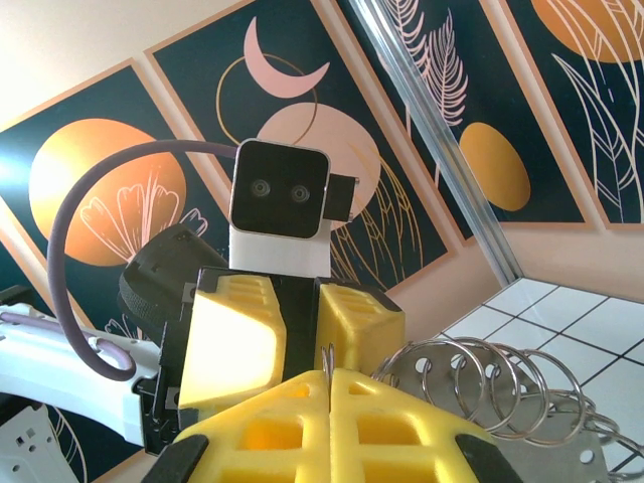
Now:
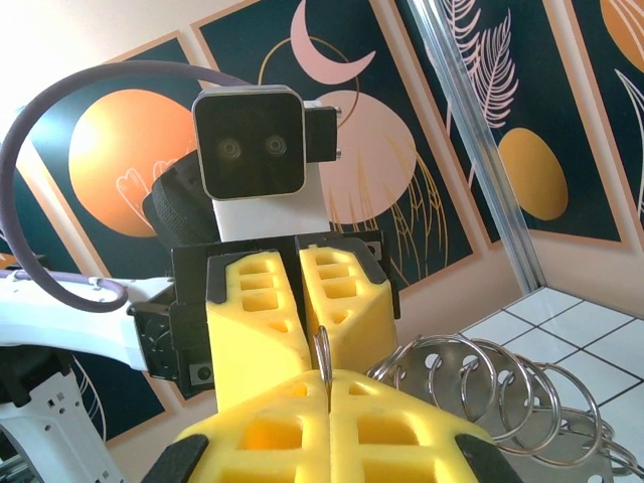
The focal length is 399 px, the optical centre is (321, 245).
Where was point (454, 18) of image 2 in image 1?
[401, 24]
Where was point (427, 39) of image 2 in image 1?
[378, 47]
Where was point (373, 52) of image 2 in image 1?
[327, 64]
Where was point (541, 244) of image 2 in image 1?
[513, 235]
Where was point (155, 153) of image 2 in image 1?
[118, 180]
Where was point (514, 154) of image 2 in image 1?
[475, 149]
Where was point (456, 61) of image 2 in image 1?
[408, 66]
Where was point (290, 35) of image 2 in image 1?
[244, 54]
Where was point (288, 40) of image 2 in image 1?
[242, 59]
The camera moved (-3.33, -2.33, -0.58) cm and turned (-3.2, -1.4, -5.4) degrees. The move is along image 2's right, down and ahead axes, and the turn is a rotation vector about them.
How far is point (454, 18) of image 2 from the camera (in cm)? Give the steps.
Match in image 1: (401, 24)
Lens distortion: small
Corrected for the turn = (401, 24) rotated by (3.2, 1.4, 5.4) degrees = (436, 2)
Parallax in x = 436 - 454 = -18 px
Pixels from centre = 436 - 321 = 115 px
Depth = (focal length * move right - pixels from centre * move ahead) / parallax = (399 * (-3.33) - 115 * (-0.58)) / (-18) = (-1328.67 - (-66.7)) / (-18) = -1261.97 / (-18) = 70.1 cm
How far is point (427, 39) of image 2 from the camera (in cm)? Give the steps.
Match in image 1: (378, 47)
Lens distortion: small
Corrected for the turn = (378, 47) rotated by (3.2, 1.4, 5.4) degrees = (410, 24)
Parallax in x = 410 - 427 = -17 px
Pixels from centre = 410 - 321 = 89 px
Depth = (focal length * move right - pixels from centre * move ahead) / parallax = (399 * (-3.33) - 89 * (-0.58)) / (-17) = (-1328.67 - (-51.62)) / (-17) = -1277.05 / (-17) = 75.1 cm
